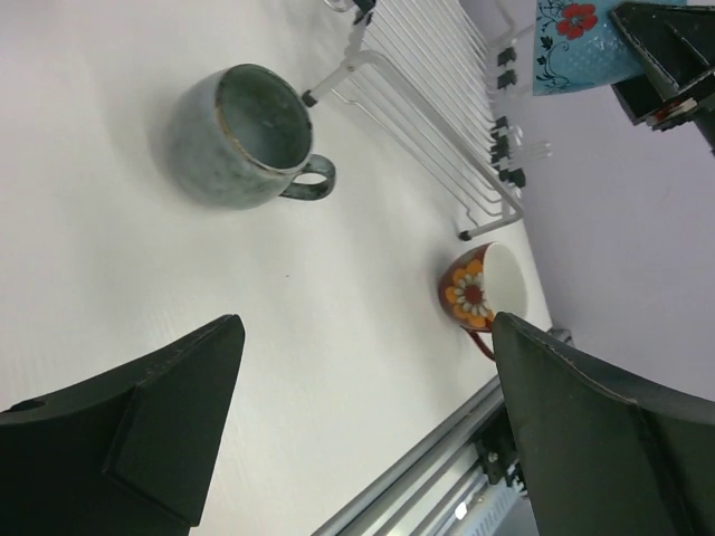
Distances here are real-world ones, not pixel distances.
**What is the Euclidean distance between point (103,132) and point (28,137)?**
4.5cm

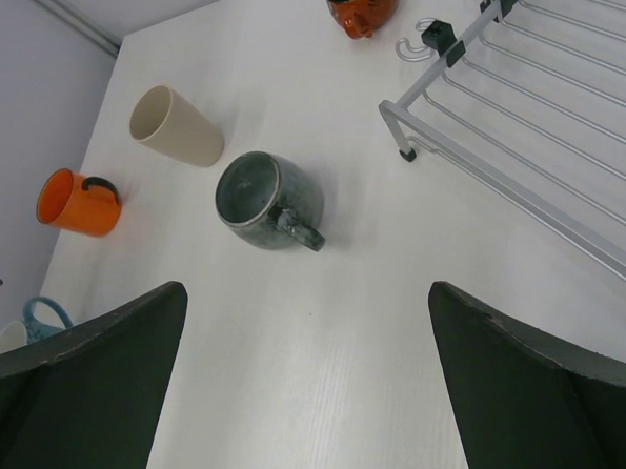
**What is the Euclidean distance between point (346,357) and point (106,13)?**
78.7cm

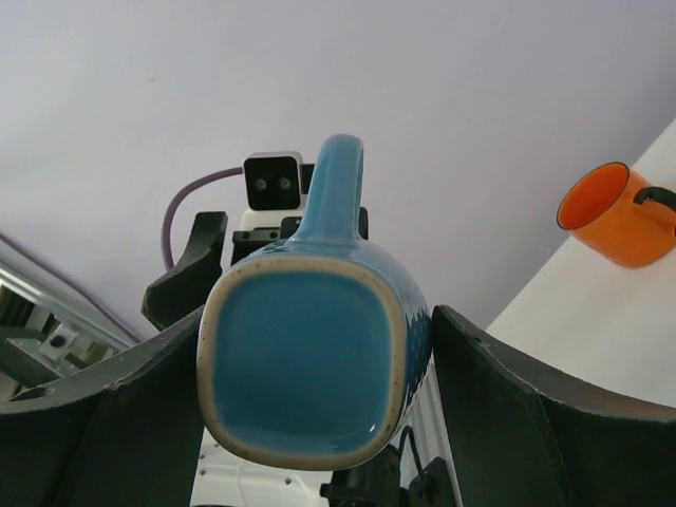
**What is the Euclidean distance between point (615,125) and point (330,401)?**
67.8cm

